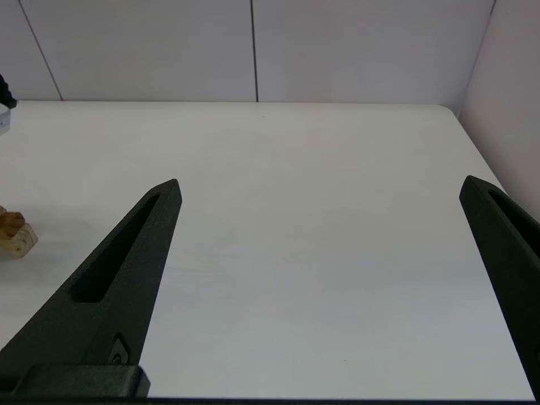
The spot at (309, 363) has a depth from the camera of 29.4cm.
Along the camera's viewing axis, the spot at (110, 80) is 70.1cm out.
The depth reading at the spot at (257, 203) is 46.2cm.
